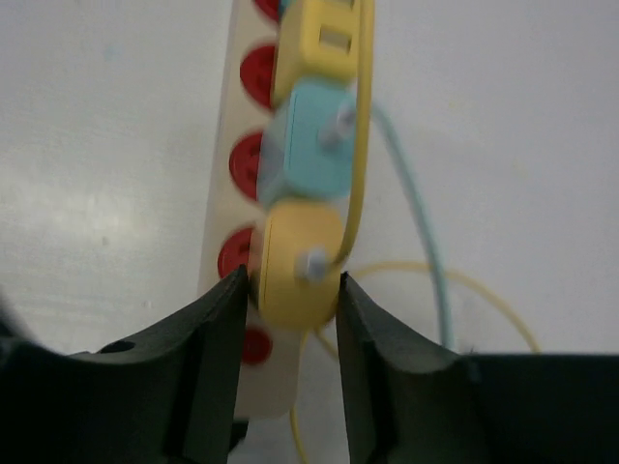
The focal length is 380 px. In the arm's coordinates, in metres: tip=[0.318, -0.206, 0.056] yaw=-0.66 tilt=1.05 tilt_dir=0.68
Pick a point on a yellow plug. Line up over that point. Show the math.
Yellow plug: pixel (293, 302)
Where the gripper would land: (293, 279)
Gap right in the picture ≈ -0.007 m
Gap up in the picture ≈ -0.007 m
Picture right, in the arm's axes = (cos(yaw), sin(yaw)) = (cos(-0.66), sin(-0.66)) = (0.790, -0.613)
Picture up, in the arm's axes = (-sin(yaw), cos(yaw)) = (0.613, 0.790)
Move = gap right × picture right + gap up × picture up = -0.007 × (0.790, -0.613) + (-0.007) × (0.613, 0.790) = (-0.010, -0.001) m
New position = tip + move = (0.318, -0.206) + (-0.010, -0.001) = (0.308, -0.207) m
Length of the move = √((-0.010)² + (-0.001)²) = 0.010 m
Lined up already (within 0.02 m)? 0.010 < 0.02, so yes
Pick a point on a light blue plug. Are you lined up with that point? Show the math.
Light blue plug: pixel (300, 166)
Where the gripper would land: (293, 279)
Gap right in the picture ≈ -0.007 m
Gap up in the picture ≈ 0.038 m
Picture right, in the arm's axes = (cos(yaw), sin(yaw)) = (cos(-0.66), sin(-0.66)) = (0.790, -0.613)
Picture up, in the arm's axes = (-sin(yaw), cos(yaw)) = (0.613, 0.790)
Move = gap right × picture right + gap up × picture up = -0.007 × (0.790, -0.613) + 0.038 × (0.613, 0.790) = (0.018, 0.034) m
New position = tip + move = (0.318, -0.206) + (0.018, 0.034) = (0.336, -0.172) m
Length of the move = √(0.018² + 0.034²) = 0.038 m
Lined up (within 0.02 m)? 0.038 ≥ 0.02, so no
